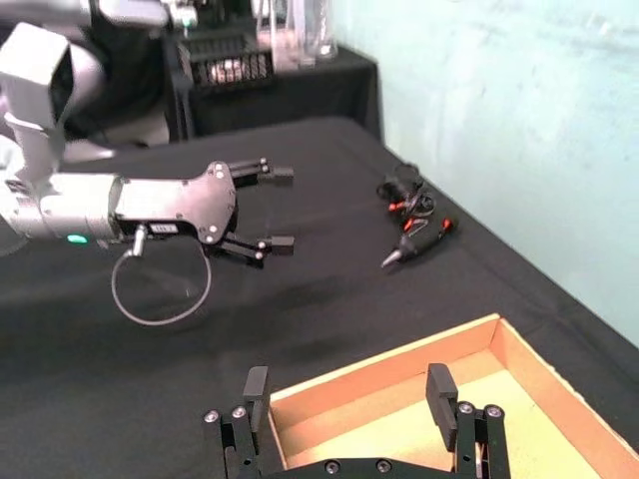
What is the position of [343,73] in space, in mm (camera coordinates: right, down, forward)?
(73, -488, 1143)

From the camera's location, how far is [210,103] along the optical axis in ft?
3.380

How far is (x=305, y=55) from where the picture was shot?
1.197 metres

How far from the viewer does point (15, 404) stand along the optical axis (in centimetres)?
31.6

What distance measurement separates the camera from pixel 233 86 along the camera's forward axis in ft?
3.327

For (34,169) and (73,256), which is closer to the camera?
(34,169)

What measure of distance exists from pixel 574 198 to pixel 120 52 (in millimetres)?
2145

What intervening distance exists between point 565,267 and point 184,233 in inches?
27.46

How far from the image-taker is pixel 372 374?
0.992ft

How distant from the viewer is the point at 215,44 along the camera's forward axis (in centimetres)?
108.7

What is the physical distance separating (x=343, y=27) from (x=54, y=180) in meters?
1.285

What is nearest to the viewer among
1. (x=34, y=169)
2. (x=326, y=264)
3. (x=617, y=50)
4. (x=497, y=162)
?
(x=34, y=169)

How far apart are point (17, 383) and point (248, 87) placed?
0.888 metres

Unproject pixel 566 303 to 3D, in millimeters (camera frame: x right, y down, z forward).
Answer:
(245, 63, 385)

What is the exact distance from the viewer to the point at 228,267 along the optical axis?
1.448 ft

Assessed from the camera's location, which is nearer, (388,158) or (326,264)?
(326,264)

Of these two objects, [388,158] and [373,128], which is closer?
[388,158]

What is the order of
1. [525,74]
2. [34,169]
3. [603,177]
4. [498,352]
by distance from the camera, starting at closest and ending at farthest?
[34,169]
[498,352]
[603,177]
[525,74]

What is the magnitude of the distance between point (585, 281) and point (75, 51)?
4.743ft

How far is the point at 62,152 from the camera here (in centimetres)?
28.2

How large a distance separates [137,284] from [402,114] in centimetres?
92.8

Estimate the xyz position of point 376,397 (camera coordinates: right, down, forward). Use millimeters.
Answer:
(46, 126, 313)

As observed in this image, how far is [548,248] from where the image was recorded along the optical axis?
0.752 meters
